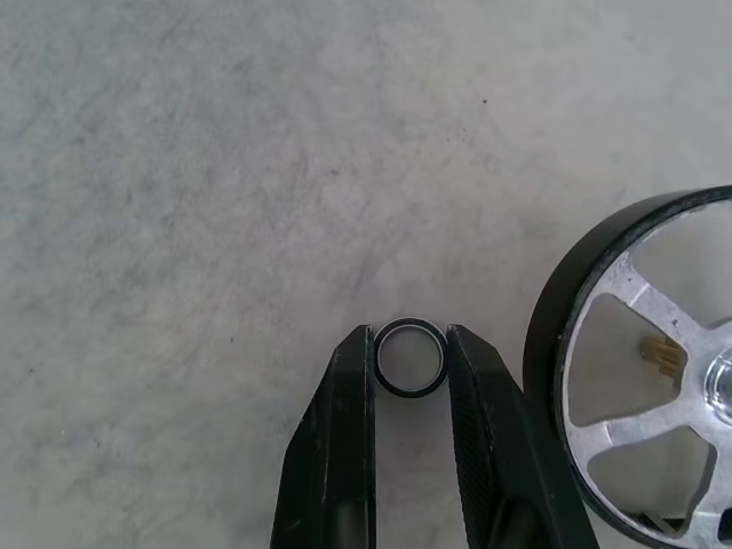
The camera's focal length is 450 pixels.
In terms of depth, which comes first from the camera: the surface at 575,498 or the surface at 108,419? The surface at 575,498.
Depth reading at the surface at 646,284? About 10.5 centimeters.
Along the viewing direction, how far away is the surface at 360,316? About 11.4 centimeters.
Depth of the surface at 201,291 from the viewer? About 11.1 centimeters.
